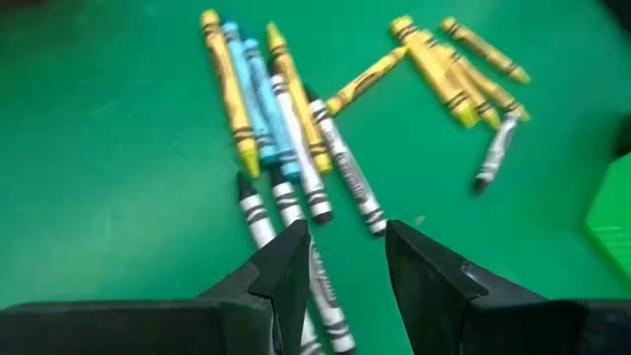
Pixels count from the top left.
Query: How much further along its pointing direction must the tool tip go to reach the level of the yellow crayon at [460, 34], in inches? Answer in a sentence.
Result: The gripper's remaining advance to be level with the yellow crayon at [460, 34] is 7.1 inches.
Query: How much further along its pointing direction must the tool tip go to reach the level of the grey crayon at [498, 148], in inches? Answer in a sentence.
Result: The gripper's remaining advance to be level with the grey crayon at [498, 148] is 4.5 inches.
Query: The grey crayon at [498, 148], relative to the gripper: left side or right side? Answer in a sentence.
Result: The grey crayon at [498, 148] lies to the gripper's right.
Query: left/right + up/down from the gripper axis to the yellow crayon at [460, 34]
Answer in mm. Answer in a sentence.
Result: To center the yellow crayon at [460, 34] on the tool axis, the gripper moves 102 millimetres right and 79 millimetres up.
